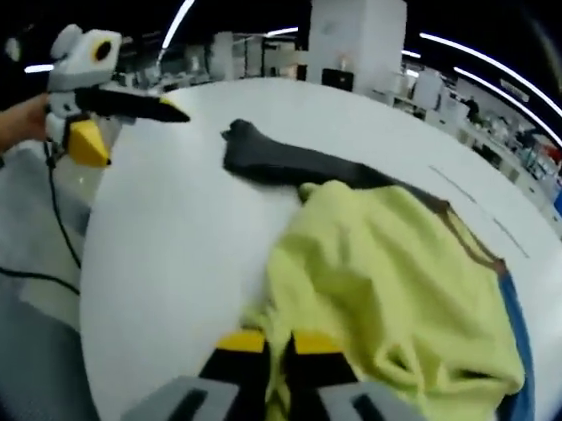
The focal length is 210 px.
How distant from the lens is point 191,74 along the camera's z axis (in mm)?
4350

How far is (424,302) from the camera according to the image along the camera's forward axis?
12.8cm

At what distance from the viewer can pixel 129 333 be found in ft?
0.345

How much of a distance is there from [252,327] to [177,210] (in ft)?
0.516

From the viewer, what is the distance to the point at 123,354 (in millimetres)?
91

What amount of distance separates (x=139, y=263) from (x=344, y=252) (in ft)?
0.561

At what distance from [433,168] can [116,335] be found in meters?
0.540

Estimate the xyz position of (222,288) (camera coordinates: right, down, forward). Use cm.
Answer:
(-4.4, 5.7, 14.4)

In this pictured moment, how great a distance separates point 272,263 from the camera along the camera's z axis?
130mm

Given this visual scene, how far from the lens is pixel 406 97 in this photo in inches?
76.46

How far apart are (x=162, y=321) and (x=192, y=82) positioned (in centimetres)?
567.6

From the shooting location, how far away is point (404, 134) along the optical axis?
507 mm

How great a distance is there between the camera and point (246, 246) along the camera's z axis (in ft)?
0.581

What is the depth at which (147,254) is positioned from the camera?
16.3 centimetres

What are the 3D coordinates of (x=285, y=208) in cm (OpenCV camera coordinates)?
(0.5, -0.2, 21.8)

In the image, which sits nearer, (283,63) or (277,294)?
(277,294)

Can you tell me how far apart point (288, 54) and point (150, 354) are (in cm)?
639.3

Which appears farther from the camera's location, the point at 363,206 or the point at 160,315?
the point at 363,206

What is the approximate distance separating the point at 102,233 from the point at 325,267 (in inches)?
9.52

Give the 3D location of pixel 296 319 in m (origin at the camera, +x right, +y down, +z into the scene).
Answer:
(0.009, 0.059, 0.104)

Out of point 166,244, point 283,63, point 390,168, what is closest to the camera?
point 166,244

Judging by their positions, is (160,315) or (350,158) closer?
(160,315)

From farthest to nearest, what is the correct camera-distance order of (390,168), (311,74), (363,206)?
(311,74) → (390,168) → (363,206)
